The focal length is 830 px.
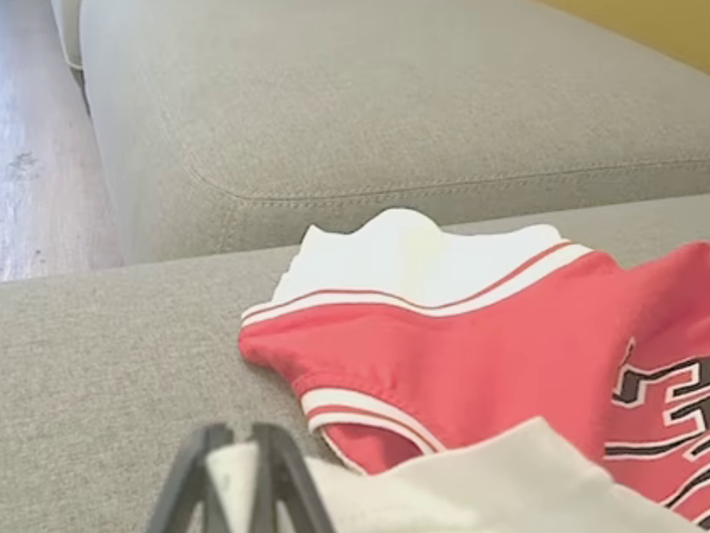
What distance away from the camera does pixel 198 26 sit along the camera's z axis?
898 mm

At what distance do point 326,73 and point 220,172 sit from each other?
0.563 ft

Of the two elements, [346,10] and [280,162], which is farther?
[346,10]

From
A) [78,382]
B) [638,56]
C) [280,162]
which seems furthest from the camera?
[638,56]

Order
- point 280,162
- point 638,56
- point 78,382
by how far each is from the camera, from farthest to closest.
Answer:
point 638,56 > point 280,162 > point 78,382

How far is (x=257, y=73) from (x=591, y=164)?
0.949ft

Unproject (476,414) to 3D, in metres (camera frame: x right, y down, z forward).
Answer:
(0.039, 0.048, 0.269)

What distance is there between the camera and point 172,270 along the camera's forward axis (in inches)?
15.95

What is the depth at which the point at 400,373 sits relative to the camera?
281mm

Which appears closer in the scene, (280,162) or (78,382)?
(78,382)

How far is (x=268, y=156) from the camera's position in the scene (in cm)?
61.6

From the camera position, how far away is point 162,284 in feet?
1.277

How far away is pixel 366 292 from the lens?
1.098 feet

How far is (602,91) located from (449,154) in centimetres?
17.4

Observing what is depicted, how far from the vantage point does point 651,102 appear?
0.731 meters

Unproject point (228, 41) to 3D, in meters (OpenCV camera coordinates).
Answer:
(-0.126, -0.219, 0.832)

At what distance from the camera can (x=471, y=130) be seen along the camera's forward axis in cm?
66.3

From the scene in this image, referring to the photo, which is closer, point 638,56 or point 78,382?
point 78,382

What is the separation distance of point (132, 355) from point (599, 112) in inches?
19.74

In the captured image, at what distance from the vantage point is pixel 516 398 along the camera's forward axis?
10.79 inches

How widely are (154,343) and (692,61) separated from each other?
2.597 ft

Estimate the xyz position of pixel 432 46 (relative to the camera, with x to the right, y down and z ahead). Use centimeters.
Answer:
(6.8, -20.1, 81.2)

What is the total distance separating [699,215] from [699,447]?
0.839 ft
